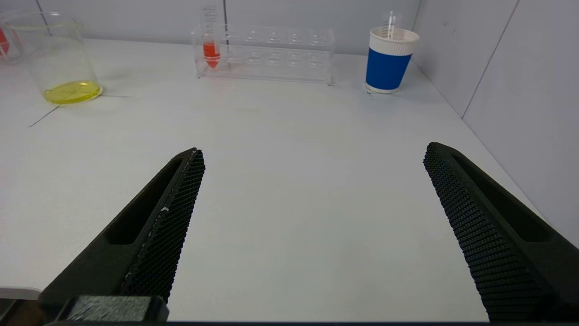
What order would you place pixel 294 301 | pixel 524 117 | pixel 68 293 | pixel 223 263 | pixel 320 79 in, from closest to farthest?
pixel 68 293
pixel 294 301
pixel 223 263
pixel 524 117
pixel 320 79

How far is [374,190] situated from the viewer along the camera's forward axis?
0.313 metres

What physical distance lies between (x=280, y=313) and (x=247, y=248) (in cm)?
6.1

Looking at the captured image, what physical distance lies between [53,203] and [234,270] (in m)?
0.191

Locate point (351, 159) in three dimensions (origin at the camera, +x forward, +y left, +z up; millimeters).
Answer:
(352, -72, 9)

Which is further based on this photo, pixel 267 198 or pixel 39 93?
pixel 39 93

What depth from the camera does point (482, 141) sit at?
39.8 cm

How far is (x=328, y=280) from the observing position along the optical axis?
22.9 centimetres

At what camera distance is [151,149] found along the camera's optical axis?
347 mm

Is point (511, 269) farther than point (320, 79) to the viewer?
No

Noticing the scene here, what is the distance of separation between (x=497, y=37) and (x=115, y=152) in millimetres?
497

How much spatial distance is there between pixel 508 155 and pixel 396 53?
0.213m

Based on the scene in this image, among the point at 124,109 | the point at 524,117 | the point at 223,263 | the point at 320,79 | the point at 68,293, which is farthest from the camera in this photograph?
the point at 320,79

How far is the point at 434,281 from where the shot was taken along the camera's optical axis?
0.765ft

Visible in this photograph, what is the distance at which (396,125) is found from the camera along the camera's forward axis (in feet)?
1.384

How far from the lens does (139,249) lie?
7.4 centimetres

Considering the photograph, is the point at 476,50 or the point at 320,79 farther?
the point at 320,79

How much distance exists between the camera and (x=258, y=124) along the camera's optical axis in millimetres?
403

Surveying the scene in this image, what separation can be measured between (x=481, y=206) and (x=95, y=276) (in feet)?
0.343

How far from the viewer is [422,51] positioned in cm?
59.9

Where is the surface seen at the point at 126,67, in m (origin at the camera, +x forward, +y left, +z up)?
(0.536, 0.303, 0.182)

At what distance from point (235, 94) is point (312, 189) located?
23.8cm

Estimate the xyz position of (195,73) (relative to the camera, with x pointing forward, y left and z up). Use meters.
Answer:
(0.528, 0.174, 0.168)
